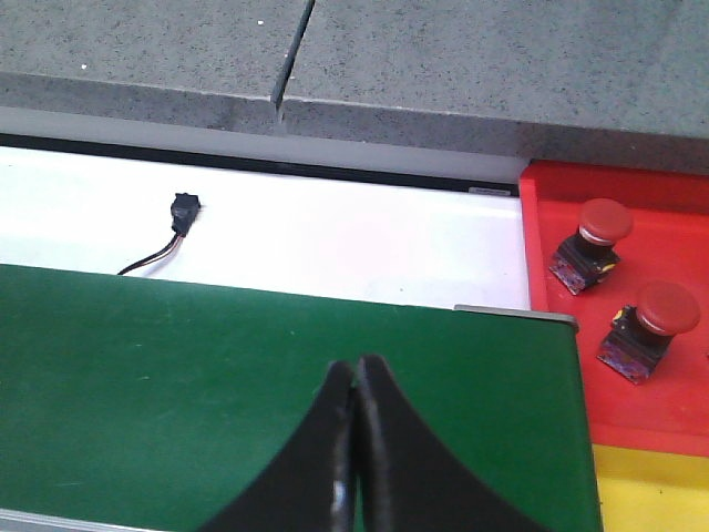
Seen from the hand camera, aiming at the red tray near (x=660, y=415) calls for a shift down.
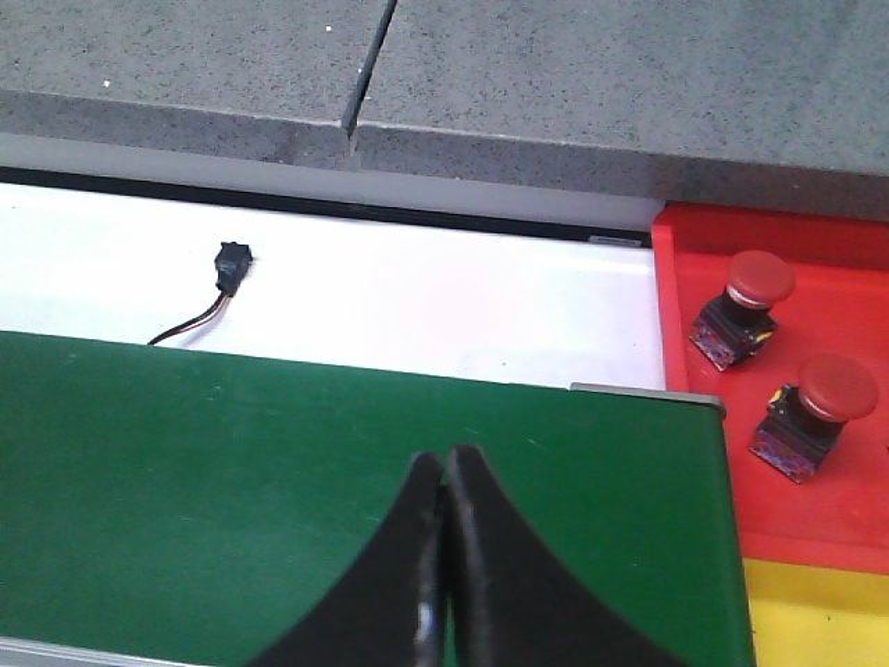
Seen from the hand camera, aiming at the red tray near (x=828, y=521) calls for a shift down.
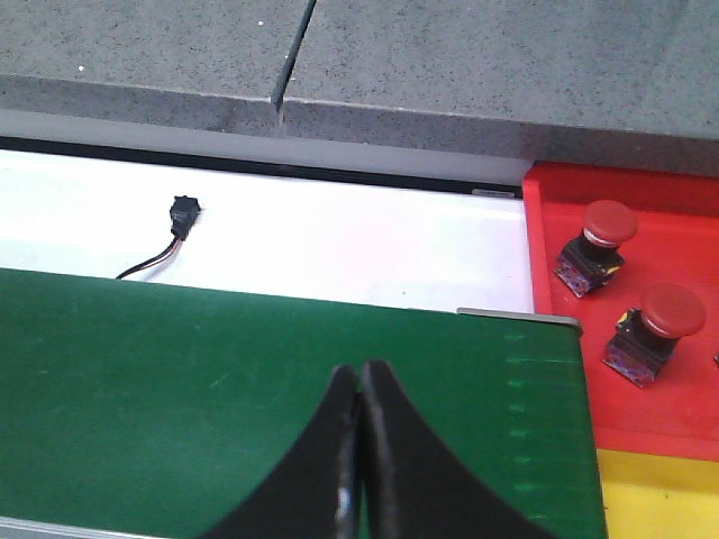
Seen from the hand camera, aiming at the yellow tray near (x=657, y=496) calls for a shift down.
